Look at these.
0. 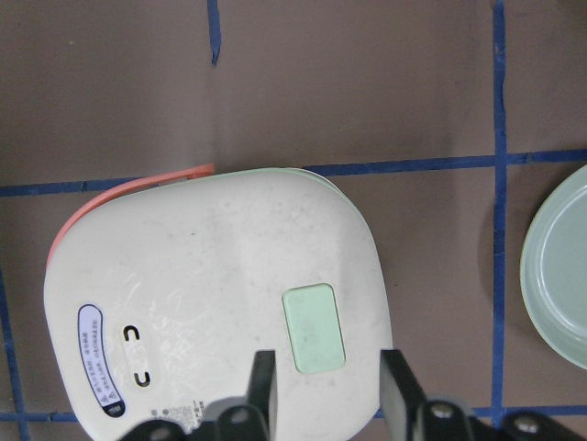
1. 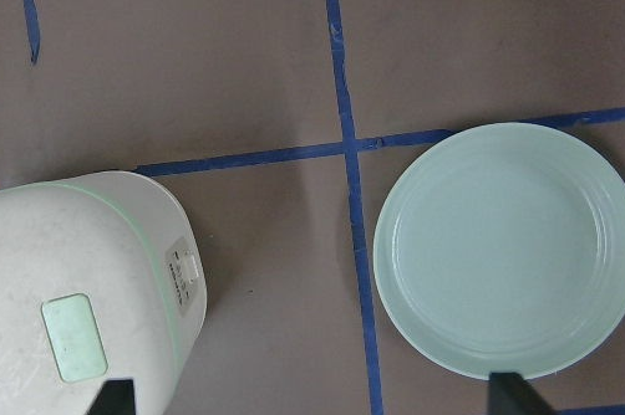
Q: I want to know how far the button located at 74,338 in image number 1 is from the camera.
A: 11.8 inches
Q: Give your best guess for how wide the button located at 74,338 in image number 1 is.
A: 1.0 inches
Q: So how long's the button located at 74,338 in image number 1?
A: 1.8 inches
